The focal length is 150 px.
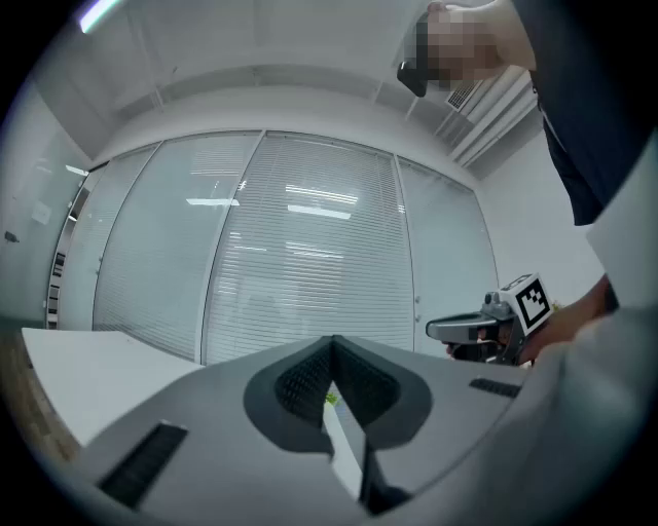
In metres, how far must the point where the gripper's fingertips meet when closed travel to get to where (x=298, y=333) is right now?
0.546

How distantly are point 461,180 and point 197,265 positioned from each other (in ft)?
6.774

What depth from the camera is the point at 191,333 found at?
0.509 m

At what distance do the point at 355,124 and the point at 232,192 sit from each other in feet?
3.621

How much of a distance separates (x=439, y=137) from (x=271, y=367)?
7.828 feet

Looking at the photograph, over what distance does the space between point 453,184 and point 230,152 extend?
1731 millimetres

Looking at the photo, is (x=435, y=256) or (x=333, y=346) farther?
(x=435, y=256)

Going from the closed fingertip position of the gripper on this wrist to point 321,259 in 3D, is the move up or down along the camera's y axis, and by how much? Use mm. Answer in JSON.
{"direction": "up", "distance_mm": 74}

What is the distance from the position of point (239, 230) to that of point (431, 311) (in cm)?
102.0

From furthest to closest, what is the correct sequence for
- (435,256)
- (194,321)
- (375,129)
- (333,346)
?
(375,129) → (435,256) → (194,321) → (333,346)

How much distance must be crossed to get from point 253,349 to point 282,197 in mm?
709

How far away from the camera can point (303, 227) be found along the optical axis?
704 mm

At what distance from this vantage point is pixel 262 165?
75.6cm

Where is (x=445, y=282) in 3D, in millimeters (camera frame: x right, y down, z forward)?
(665, 102, 757)

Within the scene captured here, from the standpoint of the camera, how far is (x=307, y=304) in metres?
0.624

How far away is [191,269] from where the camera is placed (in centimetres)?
56.7

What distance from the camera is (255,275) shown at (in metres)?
0.616

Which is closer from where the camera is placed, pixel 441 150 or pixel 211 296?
pixel 211 296

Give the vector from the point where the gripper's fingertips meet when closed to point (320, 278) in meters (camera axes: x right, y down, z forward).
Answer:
(-0.045, 0.010, 0.547)

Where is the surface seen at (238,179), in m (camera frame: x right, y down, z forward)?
(-0.486, -0.456, 0.698)

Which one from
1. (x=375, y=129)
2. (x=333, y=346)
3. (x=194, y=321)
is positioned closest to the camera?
(x=333, y=346)

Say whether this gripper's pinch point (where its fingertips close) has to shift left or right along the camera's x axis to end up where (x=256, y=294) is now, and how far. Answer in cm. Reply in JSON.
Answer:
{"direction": "left", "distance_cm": 30.7}

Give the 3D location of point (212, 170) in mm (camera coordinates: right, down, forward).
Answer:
(-674, -546, 688)

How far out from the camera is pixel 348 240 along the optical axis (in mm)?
722

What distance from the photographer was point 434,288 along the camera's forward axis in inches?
28.76

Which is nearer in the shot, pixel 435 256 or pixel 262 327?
pixel 262 327

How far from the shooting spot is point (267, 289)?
61.2 centimetres
